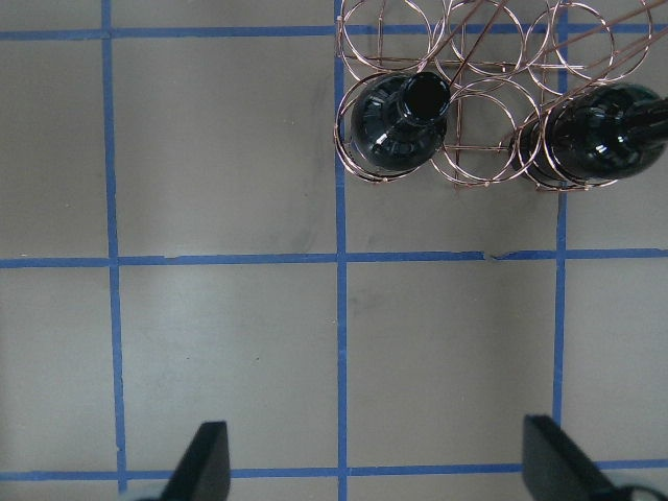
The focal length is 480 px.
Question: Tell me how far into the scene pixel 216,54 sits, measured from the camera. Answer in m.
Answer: Depth: 0.503 m.

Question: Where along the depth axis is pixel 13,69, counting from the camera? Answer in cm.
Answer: 50.2 cm, roughly.

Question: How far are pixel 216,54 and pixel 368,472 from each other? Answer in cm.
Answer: I get 48.1 cm.

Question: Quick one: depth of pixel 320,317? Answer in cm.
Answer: It's 52.4 cm away.

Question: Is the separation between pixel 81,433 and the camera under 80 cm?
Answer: yes

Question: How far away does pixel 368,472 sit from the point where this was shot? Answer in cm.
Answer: Maybe 53.6 cm.

